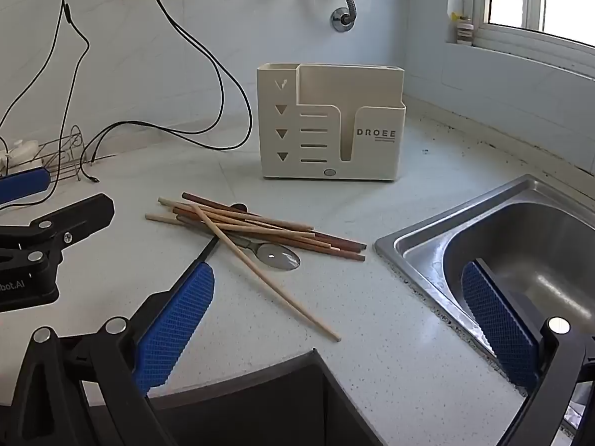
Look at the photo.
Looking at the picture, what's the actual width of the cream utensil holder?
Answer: 20.7 cm
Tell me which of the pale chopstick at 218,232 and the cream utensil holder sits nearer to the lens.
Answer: the pale chopstick
